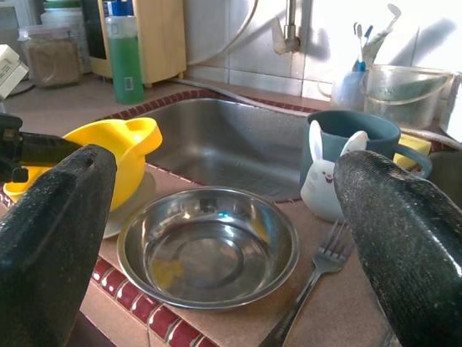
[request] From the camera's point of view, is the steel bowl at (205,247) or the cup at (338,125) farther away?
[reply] the cup
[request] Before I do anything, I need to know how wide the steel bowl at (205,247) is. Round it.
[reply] 14 cm
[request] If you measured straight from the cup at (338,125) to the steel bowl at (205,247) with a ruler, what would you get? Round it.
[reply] 19 cm
